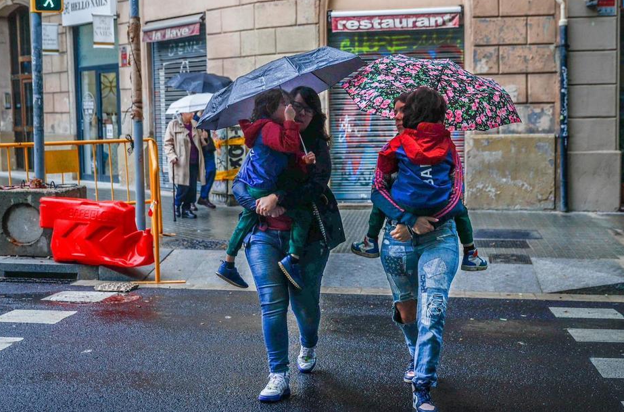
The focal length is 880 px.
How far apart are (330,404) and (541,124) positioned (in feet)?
30.8

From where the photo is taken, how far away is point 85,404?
4974mm

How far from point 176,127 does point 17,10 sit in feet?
35.7

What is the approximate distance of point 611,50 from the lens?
13.0 meters

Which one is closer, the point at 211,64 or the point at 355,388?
the point at 355,388

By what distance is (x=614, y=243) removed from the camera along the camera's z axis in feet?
34.4

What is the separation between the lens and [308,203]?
5.06 meters

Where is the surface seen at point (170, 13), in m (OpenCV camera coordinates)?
(-2.66, -3.63, 16.75)

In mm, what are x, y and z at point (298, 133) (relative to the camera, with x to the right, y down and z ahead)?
(-74, -400, 4875)

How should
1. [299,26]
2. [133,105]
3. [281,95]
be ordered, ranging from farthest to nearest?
[299,26] > [133,105] > [281,95]

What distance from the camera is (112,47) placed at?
18439mm

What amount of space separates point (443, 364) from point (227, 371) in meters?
1.43

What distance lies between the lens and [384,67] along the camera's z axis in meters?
5.07

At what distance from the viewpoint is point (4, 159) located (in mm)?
22159

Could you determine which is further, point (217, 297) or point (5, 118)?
point (5, 118)

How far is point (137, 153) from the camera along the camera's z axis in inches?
418

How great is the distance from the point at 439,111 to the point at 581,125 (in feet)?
30.1

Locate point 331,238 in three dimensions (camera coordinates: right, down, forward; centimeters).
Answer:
(12, 19, 515)

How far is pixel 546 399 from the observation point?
5038mm

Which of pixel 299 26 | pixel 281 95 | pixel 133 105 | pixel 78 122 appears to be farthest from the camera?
pixel 78 122

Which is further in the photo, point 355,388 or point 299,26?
point 299,26

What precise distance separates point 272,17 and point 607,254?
7227 mm

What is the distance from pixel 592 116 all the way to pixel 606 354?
7852 mm
